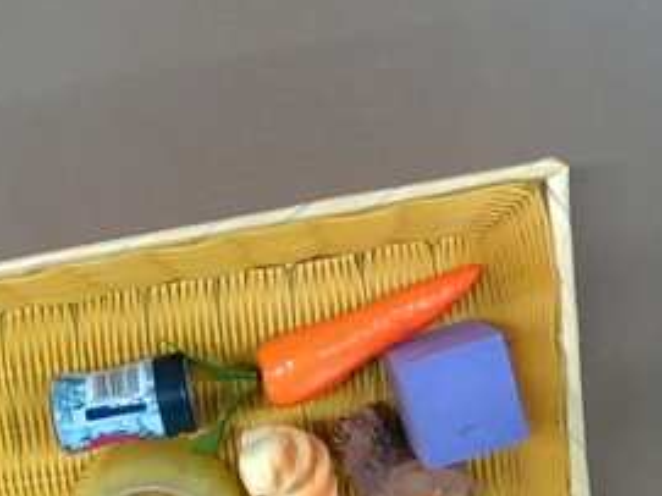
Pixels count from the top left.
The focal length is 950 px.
Prompt: If the orange carrot were shoved sideways into the small bottle near (x=128, y=401), which side of the orange carrot would take the hit, right or left, as the camera sees it?
Response: left

Prompt: A lid slides in horizontally and hides the purple block near (x=453, y=377) only after hiding the orange carrot. From which side of the image does it enter: right or left?
Response: left

Prompt: Suppose the small bottle near (x=128, y=401) was accidentally set down in the purple block near (x=453, y=377)'s spot. To return it, should it go left or right in this view?
Response: left

